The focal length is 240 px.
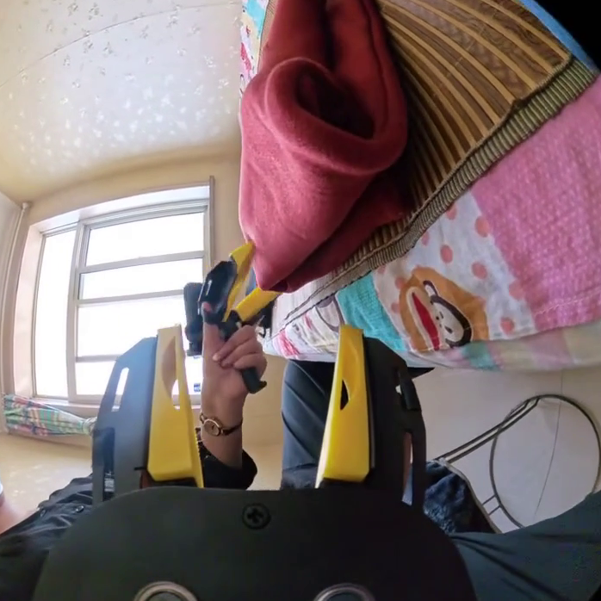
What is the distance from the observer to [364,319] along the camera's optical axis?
356 mm

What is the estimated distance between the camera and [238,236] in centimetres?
197.6

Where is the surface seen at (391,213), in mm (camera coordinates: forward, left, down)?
(238, -96, -90)

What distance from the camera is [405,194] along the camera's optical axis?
0.747 ft

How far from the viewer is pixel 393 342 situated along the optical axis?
1.063ft

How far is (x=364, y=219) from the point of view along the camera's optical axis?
0.256 meters

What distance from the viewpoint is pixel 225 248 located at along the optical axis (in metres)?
2.004

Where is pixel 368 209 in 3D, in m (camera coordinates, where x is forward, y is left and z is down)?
(0.243, -0.073, -0.095)

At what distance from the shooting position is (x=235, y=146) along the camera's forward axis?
1909mm

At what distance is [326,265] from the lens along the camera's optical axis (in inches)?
13.55

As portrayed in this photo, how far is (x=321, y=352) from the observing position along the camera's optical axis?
62.8 cm
